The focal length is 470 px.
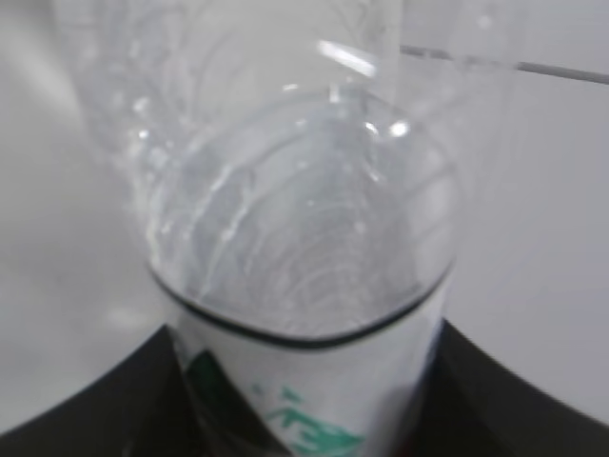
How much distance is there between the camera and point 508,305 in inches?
11.18

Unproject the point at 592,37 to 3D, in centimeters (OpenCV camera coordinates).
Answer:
(20.0, -12.2, 33.0)

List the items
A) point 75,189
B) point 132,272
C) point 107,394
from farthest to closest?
point 132,272
point 75,189
point 107,394

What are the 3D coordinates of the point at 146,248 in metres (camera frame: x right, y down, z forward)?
(-0.085, 0.019, 0.246)

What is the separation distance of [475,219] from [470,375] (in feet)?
0.811

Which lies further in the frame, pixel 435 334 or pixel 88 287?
pixel 88 287

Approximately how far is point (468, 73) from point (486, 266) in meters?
0.135

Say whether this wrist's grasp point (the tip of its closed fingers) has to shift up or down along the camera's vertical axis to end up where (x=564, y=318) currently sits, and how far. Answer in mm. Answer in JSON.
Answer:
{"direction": "down", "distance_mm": 36}

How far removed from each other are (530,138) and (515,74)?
0.164 feet

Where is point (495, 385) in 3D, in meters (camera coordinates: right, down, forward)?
(0.030, 0.027, 0.074)

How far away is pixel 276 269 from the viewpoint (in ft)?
0.806

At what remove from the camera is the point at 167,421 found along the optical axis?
0.235ft

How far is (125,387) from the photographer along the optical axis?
0.243ft

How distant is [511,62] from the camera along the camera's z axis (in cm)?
33.2

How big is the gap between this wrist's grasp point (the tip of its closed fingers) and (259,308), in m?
0.115

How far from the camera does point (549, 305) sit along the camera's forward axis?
0.277 meters

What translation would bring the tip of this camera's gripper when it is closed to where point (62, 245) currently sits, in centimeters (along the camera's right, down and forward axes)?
(-10.2, -1.1, 7.7)

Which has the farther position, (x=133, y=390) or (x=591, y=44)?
(x=591, y=44)

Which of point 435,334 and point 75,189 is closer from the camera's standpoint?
point 435,334

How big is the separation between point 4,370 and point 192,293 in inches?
3.32

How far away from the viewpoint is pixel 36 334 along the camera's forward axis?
199 mm

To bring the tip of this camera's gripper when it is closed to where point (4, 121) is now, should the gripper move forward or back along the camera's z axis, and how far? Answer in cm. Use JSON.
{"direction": "forward", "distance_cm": 4.7}

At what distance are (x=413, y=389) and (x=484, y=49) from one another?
303mm

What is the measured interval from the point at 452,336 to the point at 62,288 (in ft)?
0.574

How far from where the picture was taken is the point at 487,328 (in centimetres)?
28.3

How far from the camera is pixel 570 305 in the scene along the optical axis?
274mm

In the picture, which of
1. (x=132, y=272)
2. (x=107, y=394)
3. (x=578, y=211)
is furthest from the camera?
(x=578, y=211)
